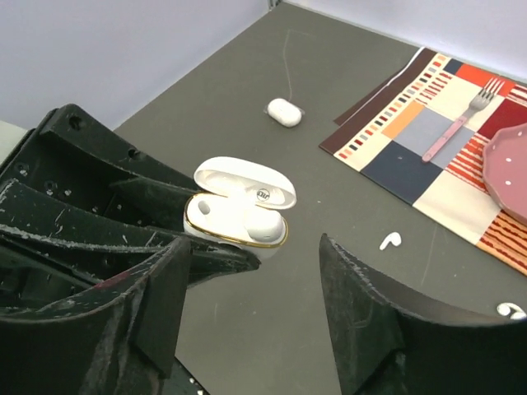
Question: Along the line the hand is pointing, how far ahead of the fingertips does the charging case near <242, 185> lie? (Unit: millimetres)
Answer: 30 millimetres.

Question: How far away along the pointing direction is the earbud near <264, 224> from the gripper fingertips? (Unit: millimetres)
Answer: 12 millimetres.

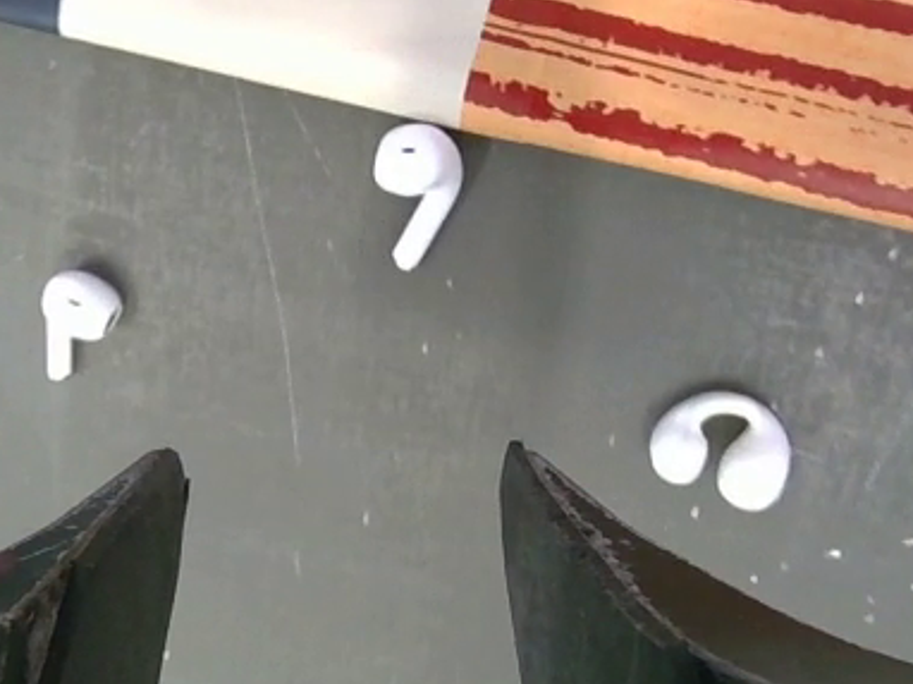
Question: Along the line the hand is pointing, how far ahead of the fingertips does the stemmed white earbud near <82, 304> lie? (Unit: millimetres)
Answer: 71 millimetres.

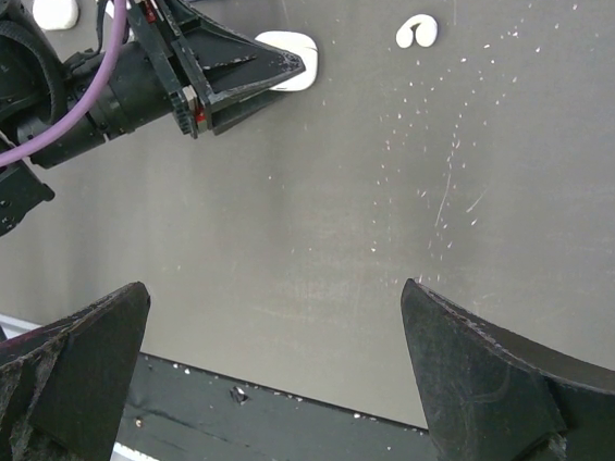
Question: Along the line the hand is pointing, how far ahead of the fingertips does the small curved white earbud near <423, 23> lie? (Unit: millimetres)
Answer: 218 millimetres.

